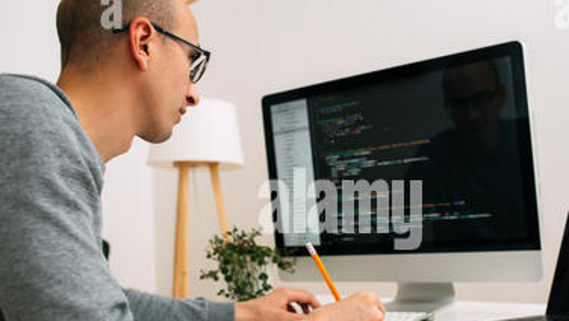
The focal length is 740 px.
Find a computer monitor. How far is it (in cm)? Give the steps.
Position in the image: (410, 176)
Opposite edges: (271, 182), (534, 170)
Size in the image = sqrt((534 - 271)^2 + (182 - 170)^2) = 263 px
Actual size ≈ 50.1 cm
Distance from the camera = focal length * actual size / size in the image = 740 * 50.1 / 263 = 141.0 cm
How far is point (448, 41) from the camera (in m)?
1.941
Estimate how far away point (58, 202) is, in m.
0.833
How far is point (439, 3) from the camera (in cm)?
195.5
